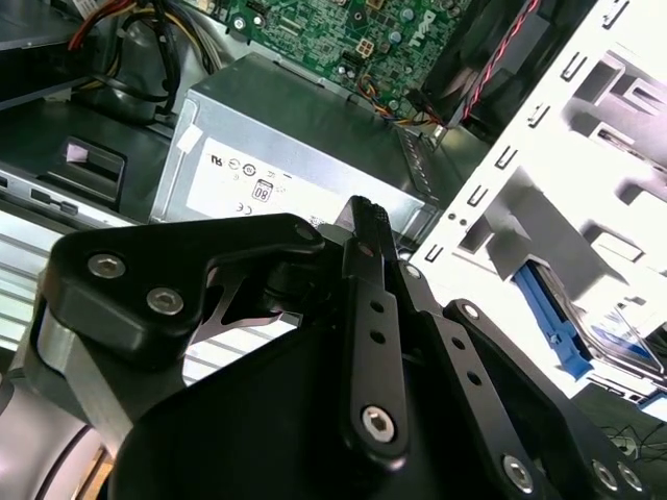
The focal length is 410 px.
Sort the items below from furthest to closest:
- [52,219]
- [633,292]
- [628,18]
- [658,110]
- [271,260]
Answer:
[633,292] → [658,110] → [52,219] → [628,18] → [271,260]

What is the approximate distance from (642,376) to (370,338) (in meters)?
0.303

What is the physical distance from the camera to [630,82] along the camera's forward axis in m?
0.303

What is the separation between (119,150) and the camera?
310mm

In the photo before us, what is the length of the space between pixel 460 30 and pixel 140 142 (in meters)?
0.253

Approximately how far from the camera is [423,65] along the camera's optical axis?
311mm

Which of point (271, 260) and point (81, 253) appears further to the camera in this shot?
point (271, 260)

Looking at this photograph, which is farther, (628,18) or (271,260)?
(628,18)

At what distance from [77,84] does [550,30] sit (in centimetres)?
32.3

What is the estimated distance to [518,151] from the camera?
0.612ft

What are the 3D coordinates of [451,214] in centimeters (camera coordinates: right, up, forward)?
(5.9, 1.7, 20.5)

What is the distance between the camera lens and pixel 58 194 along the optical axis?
0.702 ft

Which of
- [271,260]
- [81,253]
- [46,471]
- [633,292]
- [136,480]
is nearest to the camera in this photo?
[136,480]

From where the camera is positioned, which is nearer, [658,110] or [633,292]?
[658,110]

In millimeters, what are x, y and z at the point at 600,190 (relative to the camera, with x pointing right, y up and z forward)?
(242, 52, 369)

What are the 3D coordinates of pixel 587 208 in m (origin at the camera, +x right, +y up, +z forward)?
(0.237, 0.036, 0.380)

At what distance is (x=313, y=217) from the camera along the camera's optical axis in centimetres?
22.6

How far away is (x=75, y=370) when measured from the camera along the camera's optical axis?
0.075m

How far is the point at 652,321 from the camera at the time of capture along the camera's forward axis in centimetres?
45.8

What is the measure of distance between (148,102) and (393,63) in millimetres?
202

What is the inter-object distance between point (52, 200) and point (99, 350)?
7.27 inches

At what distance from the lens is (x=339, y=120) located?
0.897 ft

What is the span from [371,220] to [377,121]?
20.1 cm
